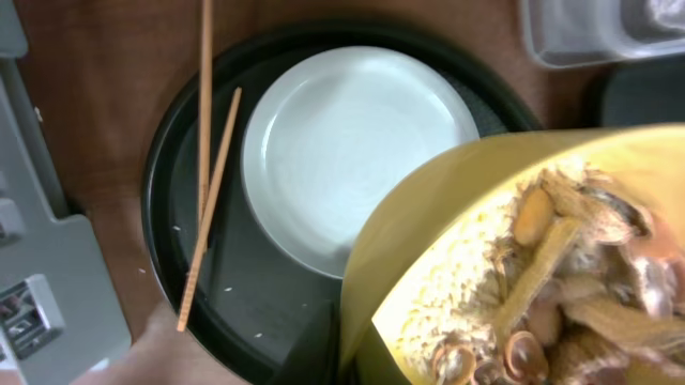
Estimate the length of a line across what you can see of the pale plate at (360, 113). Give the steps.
Real size ≈ 18.5 cm
Opposite edges: (262, 226), (422, 63)
Apparent size = sqrt((422 - 262)^2 + (226 - 63)^2) = 228 px
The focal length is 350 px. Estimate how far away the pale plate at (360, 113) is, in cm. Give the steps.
Depth = focal length * real size / apparent size = 350 * 18.5 / 228 = 28.4 cm
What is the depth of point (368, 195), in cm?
29.5
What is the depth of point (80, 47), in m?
0.302
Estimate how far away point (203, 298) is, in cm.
35.3
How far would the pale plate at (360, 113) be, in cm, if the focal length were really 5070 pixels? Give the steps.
Depth = focal length * real size / apparent size = 5070 * 18.5 / 228 = 411.4 cm
